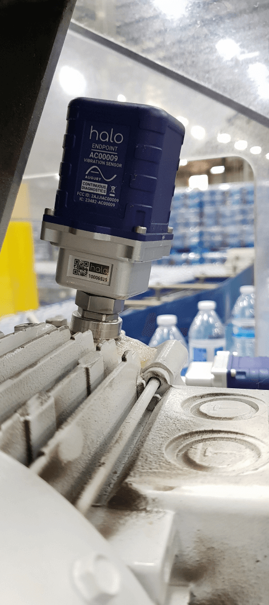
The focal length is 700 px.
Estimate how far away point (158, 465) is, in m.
0.518
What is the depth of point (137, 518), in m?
0.490
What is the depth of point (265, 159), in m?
1.079
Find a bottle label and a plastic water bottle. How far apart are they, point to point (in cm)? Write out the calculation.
Bottle label: pixel (205, 349), depth ≈ 137.8 cm
Plastic water bottle: pixel (244, 322), depth ≈ 151.0 cm
Offset in the image plane ≈ 10.8 cm
Depth offset = 151.0 − 137.8 = 13.2 cm
Total distance = √(offset in the image plane² + depth offset²) = √(10.8² + 13.2²) = 17.1 cm
